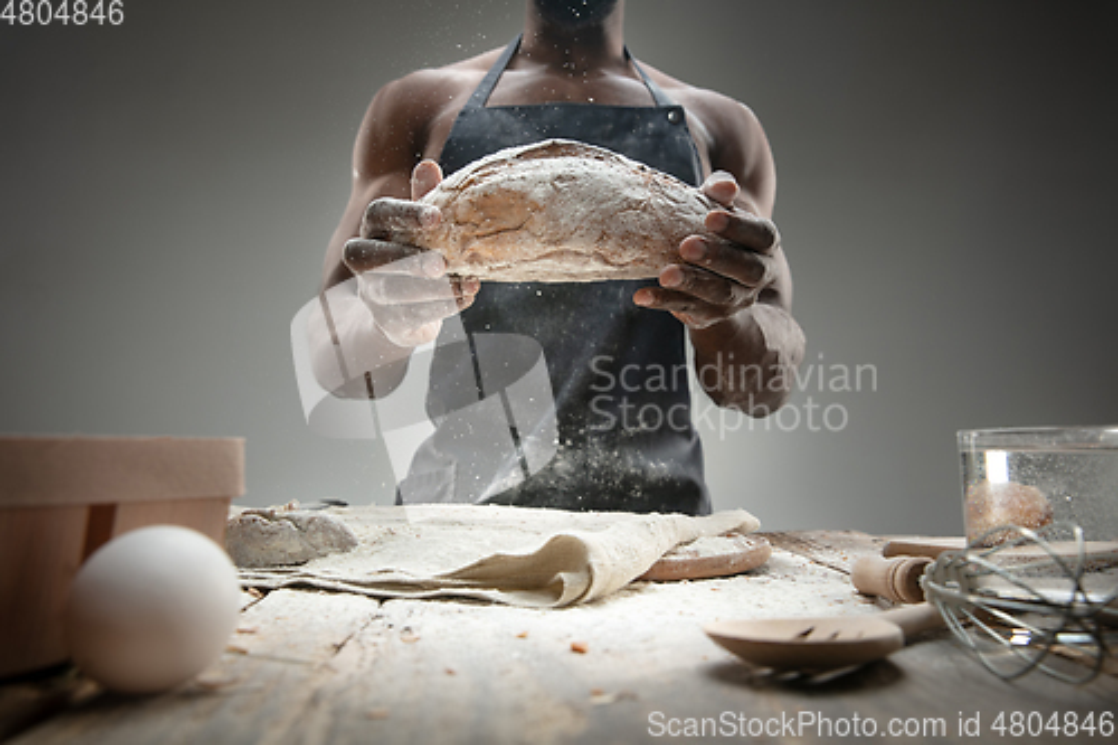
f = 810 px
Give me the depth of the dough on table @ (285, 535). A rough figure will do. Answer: 50 cm.
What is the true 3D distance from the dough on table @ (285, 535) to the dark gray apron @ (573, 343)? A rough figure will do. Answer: 41 cm.
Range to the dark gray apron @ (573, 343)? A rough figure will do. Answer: 84 cm.
